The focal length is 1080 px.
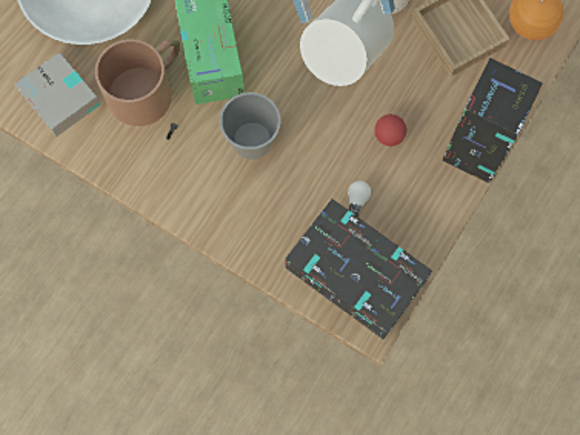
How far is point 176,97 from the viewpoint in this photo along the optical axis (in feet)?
4.758

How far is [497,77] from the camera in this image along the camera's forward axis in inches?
48.92

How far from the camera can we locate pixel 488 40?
4.812 feet

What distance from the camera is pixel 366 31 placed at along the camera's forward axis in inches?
47.44

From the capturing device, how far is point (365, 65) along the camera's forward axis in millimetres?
1207

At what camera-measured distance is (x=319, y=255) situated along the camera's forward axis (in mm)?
1333

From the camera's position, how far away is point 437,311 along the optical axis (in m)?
2.287
